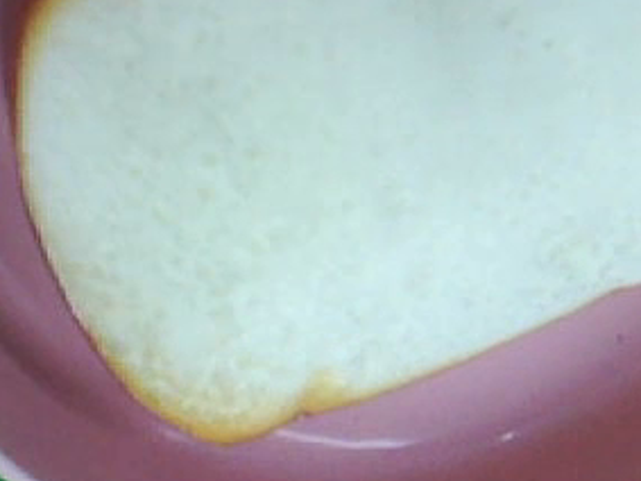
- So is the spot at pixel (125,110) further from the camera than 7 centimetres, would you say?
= yes
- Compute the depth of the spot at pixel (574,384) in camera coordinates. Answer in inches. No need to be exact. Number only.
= 10
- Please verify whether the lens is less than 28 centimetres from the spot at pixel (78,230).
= yes
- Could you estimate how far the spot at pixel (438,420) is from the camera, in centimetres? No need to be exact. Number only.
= 23
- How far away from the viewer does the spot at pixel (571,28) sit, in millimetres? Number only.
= 187
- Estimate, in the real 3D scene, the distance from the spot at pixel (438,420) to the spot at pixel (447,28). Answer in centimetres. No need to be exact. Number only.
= 9
